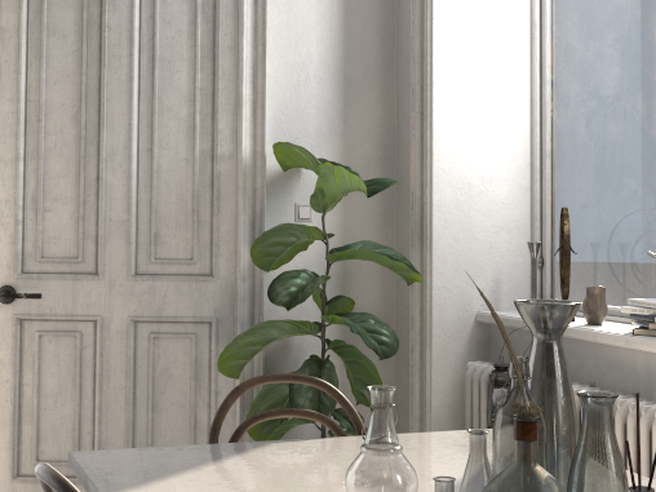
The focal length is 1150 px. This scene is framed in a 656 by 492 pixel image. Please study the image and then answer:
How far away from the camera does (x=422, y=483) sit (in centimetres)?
233

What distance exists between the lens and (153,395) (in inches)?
191

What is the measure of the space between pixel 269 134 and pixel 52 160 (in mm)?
937

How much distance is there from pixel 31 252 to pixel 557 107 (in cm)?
230

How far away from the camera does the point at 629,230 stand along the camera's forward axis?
14.1ft

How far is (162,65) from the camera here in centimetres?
483

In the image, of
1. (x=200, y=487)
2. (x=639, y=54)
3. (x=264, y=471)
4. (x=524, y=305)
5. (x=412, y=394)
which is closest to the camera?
(x=524, y=305)

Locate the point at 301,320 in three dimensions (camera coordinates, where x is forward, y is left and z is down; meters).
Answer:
(4.51, 0.10, 0.29)

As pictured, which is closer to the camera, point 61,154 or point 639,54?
point 639,54

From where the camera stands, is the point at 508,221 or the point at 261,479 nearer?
the point at 261,479

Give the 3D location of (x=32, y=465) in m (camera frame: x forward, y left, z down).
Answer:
(4.88, 1.25, 0.92)

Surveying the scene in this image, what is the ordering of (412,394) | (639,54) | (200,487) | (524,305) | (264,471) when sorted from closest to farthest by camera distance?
(524,305) < (200,487) < (264,471) < (639,54) < (412,394)

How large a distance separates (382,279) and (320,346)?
1.32 ft

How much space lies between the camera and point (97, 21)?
15.9ft

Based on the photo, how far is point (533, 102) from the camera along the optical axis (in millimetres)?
4834

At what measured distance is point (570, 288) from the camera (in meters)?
4.68

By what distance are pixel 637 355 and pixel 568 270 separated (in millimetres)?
457

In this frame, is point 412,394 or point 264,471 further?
point 412,394

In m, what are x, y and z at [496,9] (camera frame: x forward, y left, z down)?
(4.79, -0.71, -0.99)

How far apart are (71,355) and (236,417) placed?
75cm

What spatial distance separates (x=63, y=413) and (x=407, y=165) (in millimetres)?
1799

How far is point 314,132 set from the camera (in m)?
4.90

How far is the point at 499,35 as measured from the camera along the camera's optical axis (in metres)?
4.80
